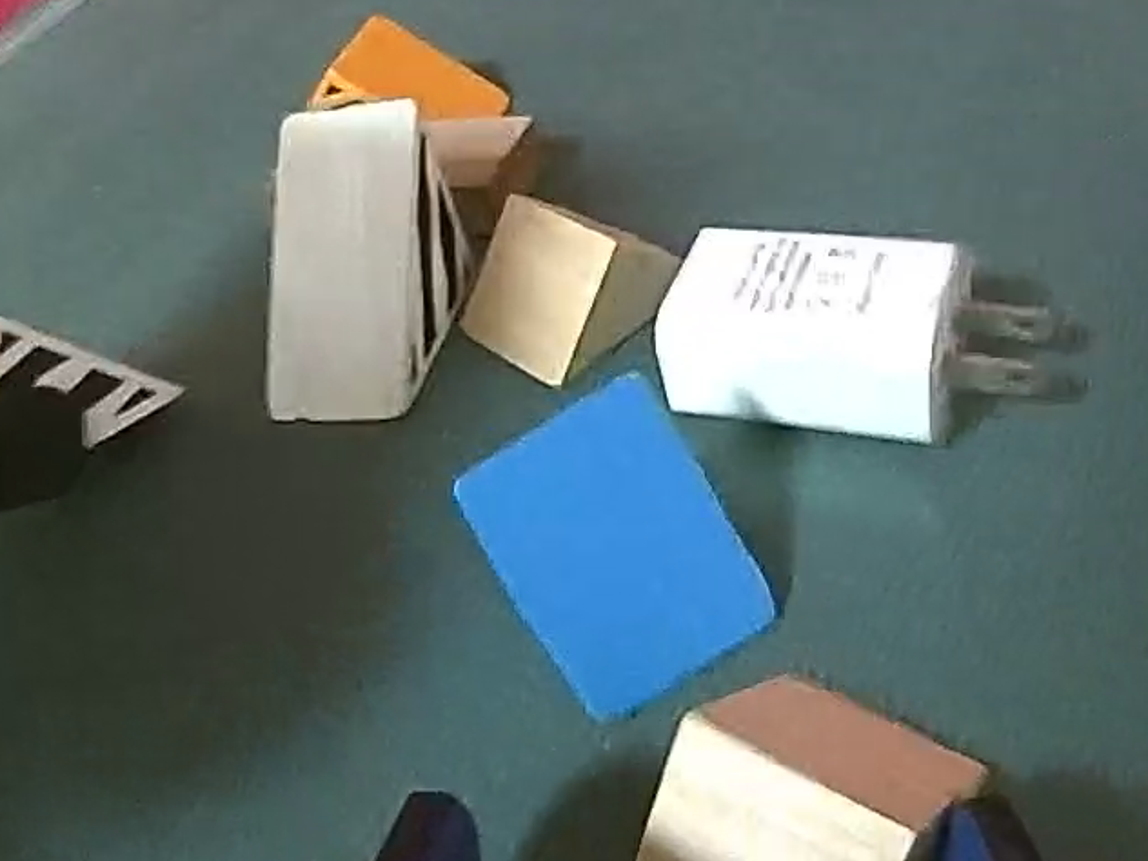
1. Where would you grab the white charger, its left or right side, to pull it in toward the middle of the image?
left
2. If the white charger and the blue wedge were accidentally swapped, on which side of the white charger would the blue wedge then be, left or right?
right
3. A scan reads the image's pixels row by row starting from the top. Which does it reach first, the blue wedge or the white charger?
the white charger
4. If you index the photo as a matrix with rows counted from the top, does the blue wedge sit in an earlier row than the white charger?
no
